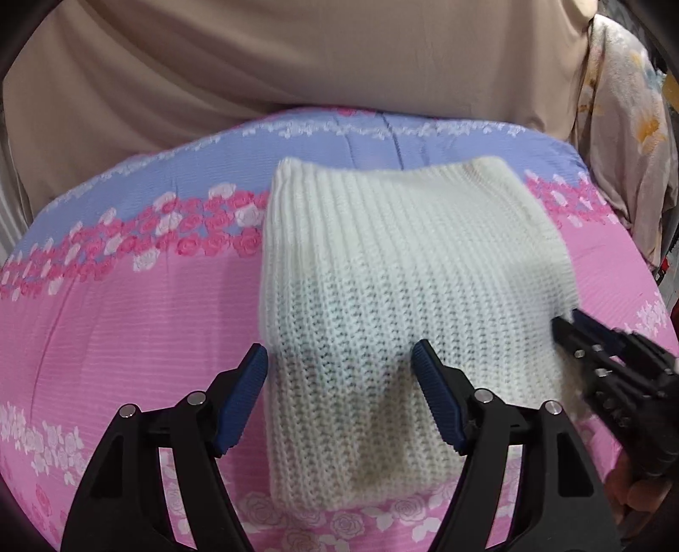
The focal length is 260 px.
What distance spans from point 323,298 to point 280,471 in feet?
0.298

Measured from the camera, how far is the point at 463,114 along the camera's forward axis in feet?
1.220

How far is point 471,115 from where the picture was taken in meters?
0.372

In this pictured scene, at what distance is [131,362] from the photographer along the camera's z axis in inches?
6.20

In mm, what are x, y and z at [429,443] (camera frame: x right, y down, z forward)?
(43, 78, 100)

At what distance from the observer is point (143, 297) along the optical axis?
0.194m

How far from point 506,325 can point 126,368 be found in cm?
27.6

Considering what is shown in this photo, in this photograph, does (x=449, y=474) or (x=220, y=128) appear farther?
(x=220, y=128)

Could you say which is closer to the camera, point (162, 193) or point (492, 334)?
point (492, 334)

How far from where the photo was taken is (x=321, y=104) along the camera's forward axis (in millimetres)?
422

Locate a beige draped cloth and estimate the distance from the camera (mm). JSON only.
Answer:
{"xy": [297, 55], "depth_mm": 310}

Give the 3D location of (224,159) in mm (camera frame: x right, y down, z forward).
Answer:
(-159, -165, 315)

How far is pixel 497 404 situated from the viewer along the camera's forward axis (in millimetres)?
66

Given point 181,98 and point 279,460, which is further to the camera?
point 181,98

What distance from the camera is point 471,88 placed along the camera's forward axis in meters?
0.324

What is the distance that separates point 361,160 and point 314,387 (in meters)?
0.291

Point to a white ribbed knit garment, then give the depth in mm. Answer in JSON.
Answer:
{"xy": [382, 297], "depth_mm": 132}

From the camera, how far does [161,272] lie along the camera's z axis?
0.693 feet

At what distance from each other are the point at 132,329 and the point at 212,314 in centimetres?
8.5

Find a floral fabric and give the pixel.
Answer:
(628, 140)
